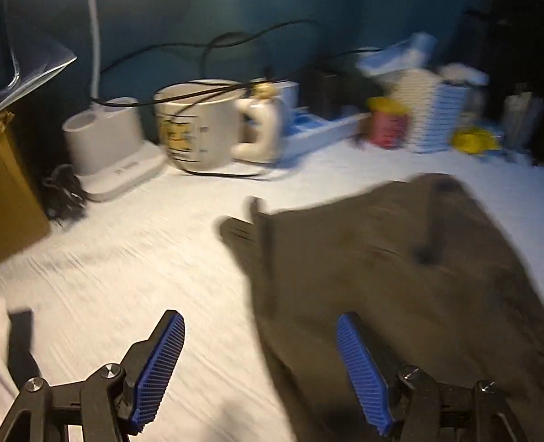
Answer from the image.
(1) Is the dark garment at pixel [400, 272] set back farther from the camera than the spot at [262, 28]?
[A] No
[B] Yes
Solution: [A]
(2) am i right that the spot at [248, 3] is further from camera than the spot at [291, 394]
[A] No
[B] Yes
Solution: [B]
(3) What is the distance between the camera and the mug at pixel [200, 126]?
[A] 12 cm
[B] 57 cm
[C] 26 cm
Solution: [C]
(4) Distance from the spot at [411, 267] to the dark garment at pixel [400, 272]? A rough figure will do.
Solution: 1 cm.
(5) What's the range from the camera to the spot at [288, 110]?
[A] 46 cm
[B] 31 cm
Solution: [B]
